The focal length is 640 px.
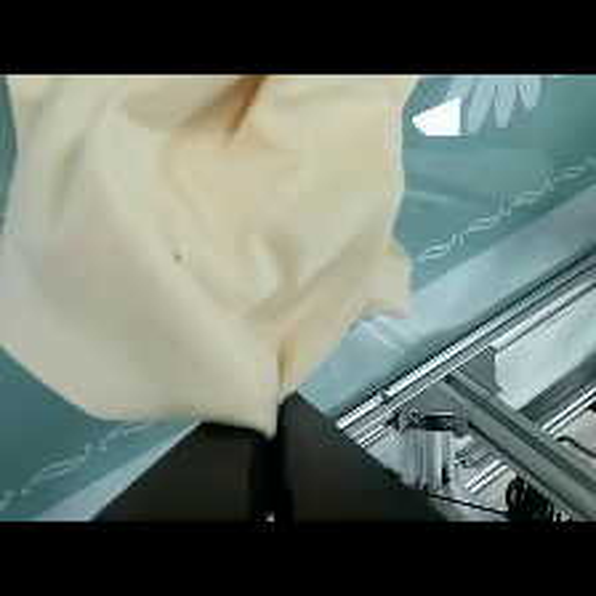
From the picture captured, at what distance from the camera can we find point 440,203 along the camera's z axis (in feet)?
1.060

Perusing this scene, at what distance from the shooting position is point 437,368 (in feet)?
1.262

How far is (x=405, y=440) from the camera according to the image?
0.411 m

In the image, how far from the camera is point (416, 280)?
34.4 centimetres

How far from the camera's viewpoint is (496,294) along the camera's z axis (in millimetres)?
394

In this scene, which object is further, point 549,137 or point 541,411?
point 541,411

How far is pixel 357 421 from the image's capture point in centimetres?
37.4

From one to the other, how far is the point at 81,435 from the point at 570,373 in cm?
39.6

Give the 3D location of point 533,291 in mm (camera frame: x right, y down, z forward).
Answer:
(166, -11, 416)

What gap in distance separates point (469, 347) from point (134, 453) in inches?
8.47

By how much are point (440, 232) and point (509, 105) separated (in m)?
0.070

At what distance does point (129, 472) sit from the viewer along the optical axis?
29.6 cm

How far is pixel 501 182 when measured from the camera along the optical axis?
34.2cm

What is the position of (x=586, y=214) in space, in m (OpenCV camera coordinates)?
(0.196, -0.060, 0.406)

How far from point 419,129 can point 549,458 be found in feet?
0.597

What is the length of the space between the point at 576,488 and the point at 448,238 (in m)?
0.141

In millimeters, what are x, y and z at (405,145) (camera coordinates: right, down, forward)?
(58, -74, 289)

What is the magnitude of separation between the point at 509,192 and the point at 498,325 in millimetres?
95

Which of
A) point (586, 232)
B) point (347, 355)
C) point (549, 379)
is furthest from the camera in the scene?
point (549, 379)

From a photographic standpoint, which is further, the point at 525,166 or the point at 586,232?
the point at 586,232

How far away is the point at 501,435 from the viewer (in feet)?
1.152

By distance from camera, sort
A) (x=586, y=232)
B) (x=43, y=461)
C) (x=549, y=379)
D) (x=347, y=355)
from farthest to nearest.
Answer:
(x=549, y=379), (x=586, y=232), (x=347, y=355), (x=43, y=461)
